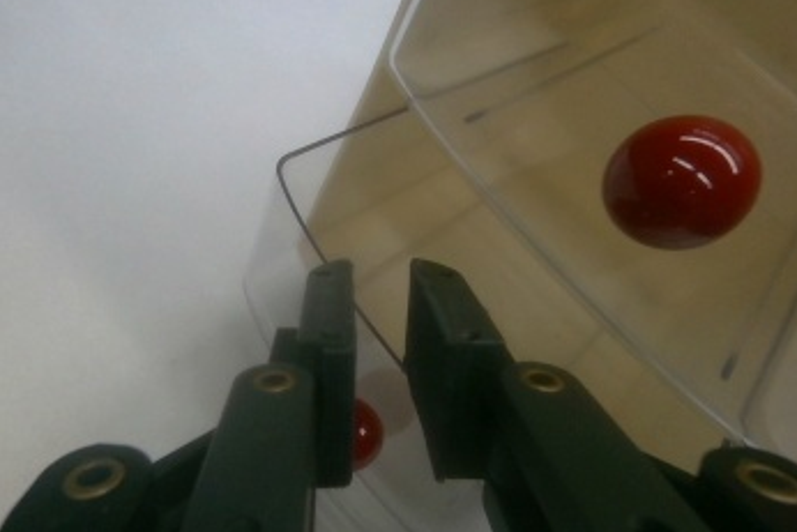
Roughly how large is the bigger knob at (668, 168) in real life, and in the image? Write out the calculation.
Actual size ≈ 1.7 cm
Opposite edges: (633, 133), (729, 229)
Apparent size = √((729 - 633)² + (229 - 133)²) = 136 px
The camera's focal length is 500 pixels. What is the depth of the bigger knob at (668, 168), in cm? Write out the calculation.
Depth = focal length · actual size / apparent size = 500 · 1.7 / 136 = 6.2 cm
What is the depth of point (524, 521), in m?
0.06
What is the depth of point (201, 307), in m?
0.19
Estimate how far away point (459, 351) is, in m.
0.07
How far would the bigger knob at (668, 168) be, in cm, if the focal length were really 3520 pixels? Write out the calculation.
Depth = focal length · actual size / apparent size = 3520 · 1.7 / 136 = 44.0 cm
